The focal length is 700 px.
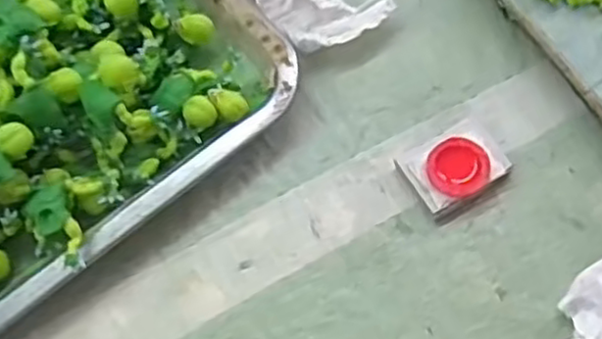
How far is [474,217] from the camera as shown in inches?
13.97

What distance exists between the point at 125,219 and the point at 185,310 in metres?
0.05

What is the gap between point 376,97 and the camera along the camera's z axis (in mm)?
390

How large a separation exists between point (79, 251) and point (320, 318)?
0.380ft

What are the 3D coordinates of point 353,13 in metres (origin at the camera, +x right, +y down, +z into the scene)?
(0.030, -0.088, 0.401)

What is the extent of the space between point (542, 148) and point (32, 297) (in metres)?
0.26

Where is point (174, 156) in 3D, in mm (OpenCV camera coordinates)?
(-64, -6, 372)

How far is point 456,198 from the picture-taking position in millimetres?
349

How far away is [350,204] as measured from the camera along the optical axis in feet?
1.20

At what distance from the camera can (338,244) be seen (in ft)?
1.17

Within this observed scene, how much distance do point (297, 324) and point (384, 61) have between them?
0.15 meters

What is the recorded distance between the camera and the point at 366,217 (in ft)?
1.18

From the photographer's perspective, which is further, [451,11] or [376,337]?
[451,11]

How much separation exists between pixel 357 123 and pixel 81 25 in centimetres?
14.8

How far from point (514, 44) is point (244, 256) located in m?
0.19

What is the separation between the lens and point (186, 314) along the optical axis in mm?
353

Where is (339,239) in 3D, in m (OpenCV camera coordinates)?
(0.020, 0.036, 0.357)

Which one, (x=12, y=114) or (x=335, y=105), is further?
(x=335, y=105)

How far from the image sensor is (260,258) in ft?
1.18

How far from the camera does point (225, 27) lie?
15.80 inches
